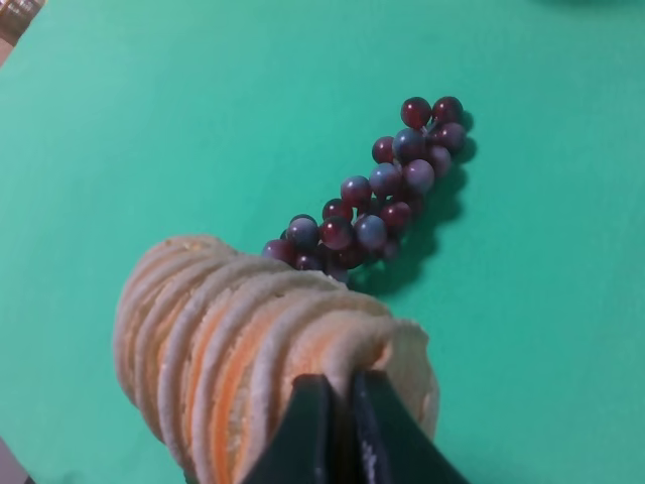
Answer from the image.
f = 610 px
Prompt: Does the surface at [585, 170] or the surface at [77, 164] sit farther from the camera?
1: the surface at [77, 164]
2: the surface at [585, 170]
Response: 1

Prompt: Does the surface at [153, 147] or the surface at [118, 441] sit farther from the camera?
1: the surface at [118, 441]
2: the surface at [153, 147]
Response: 2

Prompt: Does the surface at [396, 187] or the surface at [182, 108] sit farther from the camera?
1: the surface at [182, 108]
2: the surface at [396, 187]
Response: 1

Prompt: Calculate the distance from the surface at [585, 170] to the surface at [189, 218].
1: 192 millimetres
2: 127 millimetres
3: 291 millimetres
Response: 3

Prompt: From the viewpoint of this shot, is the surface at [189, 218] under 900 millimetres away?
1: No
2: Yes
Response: 2

